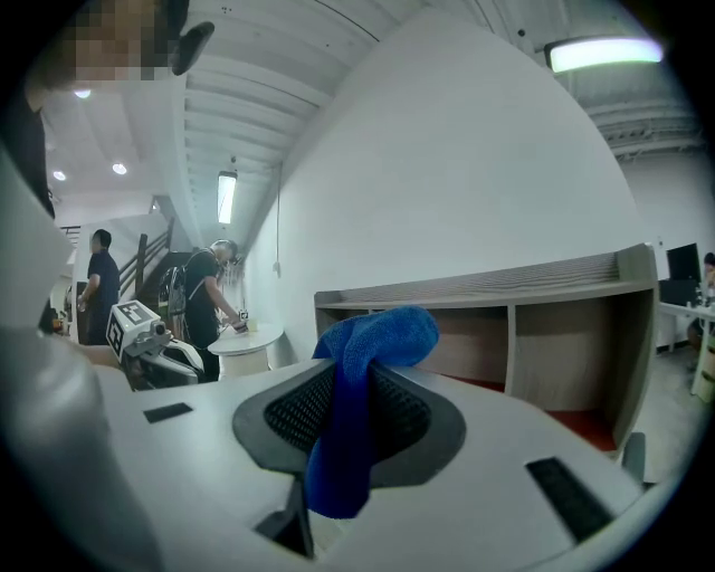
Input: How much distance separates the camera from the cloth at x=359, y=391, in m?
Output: ~0.095m
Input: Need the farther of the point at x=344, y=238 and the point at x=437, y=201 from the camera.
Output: the point at x=344, y=238
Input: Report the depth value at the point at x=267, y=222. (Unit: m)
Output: ~1.984m
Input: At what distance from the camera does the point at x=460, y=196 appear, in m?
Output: ~0.370m
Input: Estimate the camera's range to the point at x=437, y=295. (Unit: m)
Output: ~0.414m
